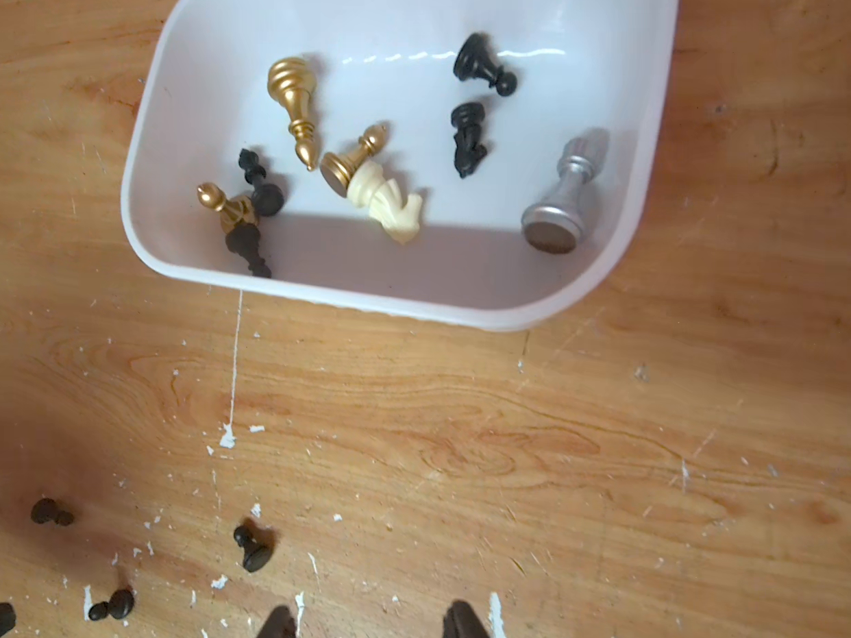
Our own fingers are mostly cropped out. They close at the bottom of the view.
Teleop check: in the wrist view, should I jog up or down to line up with the white box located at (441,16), and how far? Use m.
=> up: 0.132 m
Lateral offset, tool tip to the white box? Use m.
=> right: 0.034 m
How much farther forward along the gripper's axis is the white box than the fingertips? Use m.
=> 0.228 m
